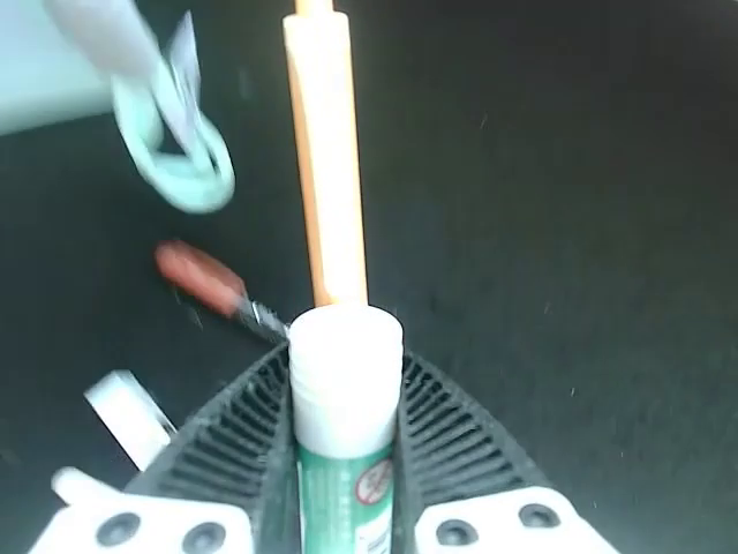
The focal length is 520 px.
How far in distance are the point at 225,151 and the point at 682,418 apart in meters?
0.262

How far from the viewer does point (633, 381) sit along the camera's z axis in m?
0.258

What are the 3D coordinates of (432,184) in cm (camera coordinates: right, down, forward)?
(2.6, -4.8, 26.6)

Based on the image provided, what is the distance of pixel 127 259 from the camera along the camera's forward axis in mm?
247

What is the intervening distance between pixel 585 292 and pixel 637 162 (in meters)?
0.078

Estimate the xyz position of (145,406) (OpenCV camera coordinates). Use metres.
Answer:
(-0.107, 0.059, 0.237)

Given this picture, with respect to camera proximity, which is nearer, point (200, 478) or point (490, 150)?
point (200, 478)

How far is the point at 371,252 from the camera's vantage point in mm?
257

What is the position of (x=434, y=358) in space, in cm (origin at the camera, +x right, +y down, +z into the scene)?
(2.5, 3.9, 25.2)

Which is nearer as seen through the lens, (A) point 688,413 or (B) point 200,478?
(B) point 200,478

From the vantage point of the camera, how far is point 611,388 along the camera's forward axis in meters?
0.257

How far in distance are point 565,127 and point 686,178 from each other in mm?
71

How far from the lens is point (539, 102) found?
11.00 inches

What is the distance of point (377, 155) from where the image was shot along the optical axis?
26.6cm

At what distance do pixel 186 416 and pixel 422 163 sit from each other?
0.548 ft

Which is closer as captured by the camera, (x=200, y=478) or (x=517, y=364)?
(x=200, y=478)

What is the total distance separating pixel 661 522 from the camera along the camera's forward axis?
247 mm

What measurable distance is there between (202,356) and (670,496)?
233mm

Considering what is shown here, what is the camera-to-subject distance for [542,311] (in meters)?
0.260

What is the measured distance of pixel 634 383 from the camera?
0.258m

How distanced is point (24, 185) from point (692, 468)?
1.148 feet
